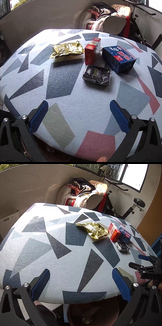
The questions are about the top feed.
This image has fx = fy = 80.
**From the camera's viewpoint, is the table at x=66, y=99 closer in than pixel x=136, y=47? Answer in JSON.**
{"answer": true}

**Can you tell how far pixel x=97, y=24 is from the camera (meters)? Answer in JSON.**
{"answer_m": 0.597}

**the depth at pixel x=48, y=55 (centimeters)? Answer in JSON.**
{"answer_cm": 26.3}

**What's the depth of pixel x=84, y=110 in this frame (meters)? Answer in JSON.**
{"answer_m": 0.146}

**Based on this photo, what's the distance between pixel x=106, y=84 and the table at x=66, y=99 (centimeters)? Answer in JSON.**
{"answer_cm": 9.5}

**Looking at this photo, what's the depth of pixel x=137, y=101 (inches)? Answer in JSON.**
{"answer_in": 5.7}

